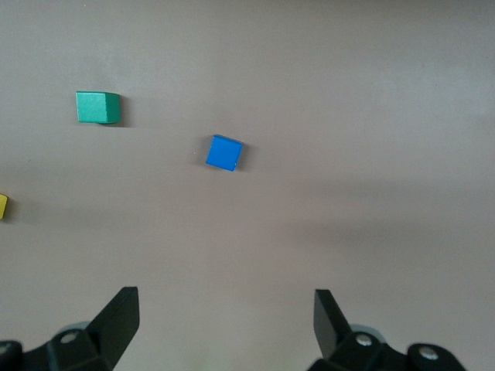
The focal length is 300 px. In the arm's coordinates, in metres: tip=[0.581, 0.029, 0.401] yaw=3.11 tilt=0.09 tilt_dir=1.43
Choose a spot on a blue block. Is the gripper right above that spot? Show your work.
Blue block: pixel (224, 154)
Going straight down, the gripper lands at: (243, 175)
Gap right in the picture ≈ -0.030 m
Gap up in the picture ≈ 0.044 m
Picture right, in the arm's axes = (cos(yaw), sin(yaw)) = (cos(3.11), sin(3.11)) = (-1.000, 0.032)
Picture up, in the arm's axes = (-sin(yaw), cos(yaw)) = (-0.032, -1.000)
Move = gap right · picture right + gap up · picture up = -0.030 · (-1.000, 0.032) + 0.044 · (-0.032, -1.000) = (0.029, -0.045) m
Goal = tip + move = (0.581, 0.029) + (0.029, -0.045) = (0.610, -0.016) m
Distance to move = √(0.029² + (-0.045)²) = 0.054 m
Lined up (within 0.02 m)? 0.054 ≥ 0.02, so no
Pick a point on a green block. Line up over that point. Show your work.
Green block: pixel (98, 107)
Going straight down, the gripper lands at: (243, 175)
Gap right in the picture ≈ -0.231 m
Gap up in the picture ≈ 0.124 m
Picture right, in the arm's axes = (cos(yaw), sin(yaw)) = (cos(3.11), sin(3.11)) = (-1.000, 0.032)
Picture up, in the arm's axes = (-sin(yaw), cos(yaw)) = (-0.032, -1.000)
Move = gap right · picture right + gap up · picture up = -0.231 · (-1.000, 0.032) + 0.124 · (-0.032, -1.000) = (0.227, -0.131) m
Goal = tip + move = (0.581, 0.029) + (0.227, -0.131) = (0.808, -0.102) m
Distance to move = √(0.227² + (-0.131)²) = 0.262 m
Lined up before the move (within 0.02 m)? 0.262 ≥ 0.02, so no
